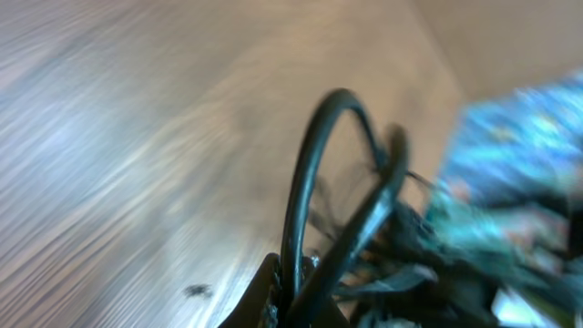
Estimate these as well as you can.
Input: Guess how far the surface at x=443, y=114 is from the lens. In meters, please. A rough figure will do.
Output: 0.68 m
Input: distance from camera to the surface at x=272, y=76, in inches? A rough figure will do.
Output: 17 in
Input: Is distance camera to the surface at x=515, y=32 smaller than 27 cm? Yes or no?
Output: No
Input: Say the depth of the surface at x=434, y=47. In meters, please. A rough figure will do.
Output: 0.70 m
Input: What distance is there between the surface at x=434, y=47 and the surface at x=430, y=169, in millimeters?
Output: 300 mm
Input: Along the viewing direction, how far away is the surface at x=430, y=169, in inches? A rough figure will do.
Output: 24 in
